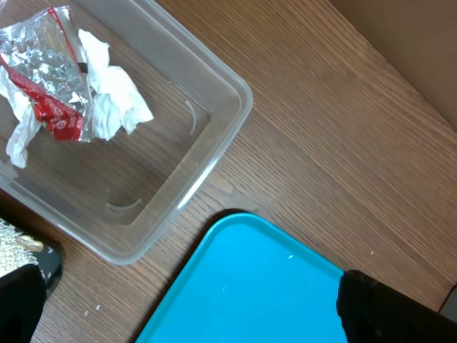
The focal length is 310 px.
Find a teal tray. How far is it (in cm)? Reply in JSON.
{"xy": [251, 293], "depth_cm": 36.5}
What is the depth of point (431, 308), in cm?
41.0
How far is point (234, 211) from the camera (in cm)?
36.4
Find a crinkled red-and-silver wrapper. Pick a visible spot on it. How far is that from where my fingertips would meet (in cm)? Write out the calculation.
Where the fingertips would meet: pixel (189, 281), depth ~ 9.5 cm
Crinkled red-and-silver wrapper: pixel (35, 47), depth ~ 27.1 cm
Ahead = object depth - fingertip depth = 27.1 - 9.5 = 17.6 cm
Right of the fingertips ~ -13.8 cm
Down from the fingertips ~ -14.4 cm
Distance = sqrt(ahead**2 + right**2 + down**2) = sqrt(17.6**2 + (-13.8)**2 + (-14.4)**2) = 26.6 cm
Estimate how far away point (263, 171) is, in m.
0.369
